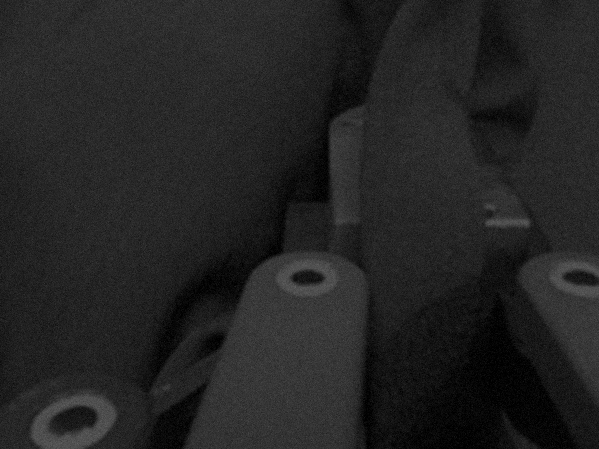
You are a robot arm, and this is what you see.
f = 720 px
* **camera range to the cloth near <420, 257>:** 3 inches
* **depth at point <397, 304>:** 3 inches
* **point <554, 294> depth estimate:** 3 inches
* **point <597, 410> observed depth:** 2 inches
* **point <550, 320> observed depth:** 3 inches
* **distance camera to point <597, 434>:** 2 inches
